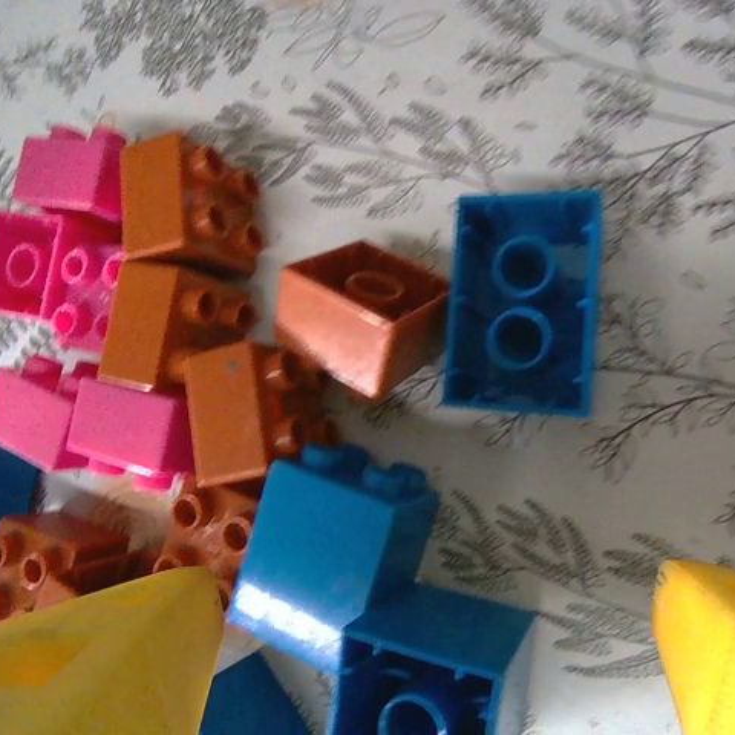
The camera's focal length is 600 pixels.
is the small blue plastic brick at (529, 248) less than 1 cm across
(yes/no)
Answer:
No.
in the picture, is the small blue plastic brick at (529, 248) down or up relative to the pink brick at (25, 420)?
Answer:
Up.
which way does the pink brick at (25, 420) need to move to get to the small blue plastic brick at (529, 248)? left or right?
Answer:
Right.
